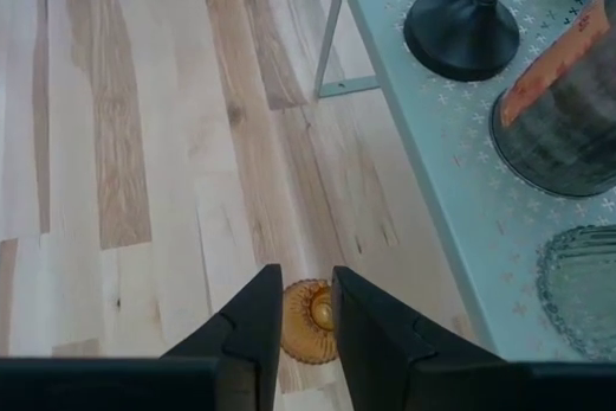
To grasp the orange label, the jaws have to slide right.
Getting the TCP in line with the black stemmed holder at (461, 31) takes 9.7 cm right and 7.7 cm up.
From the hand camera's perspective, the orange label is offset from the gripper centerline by 6.5 cm up.
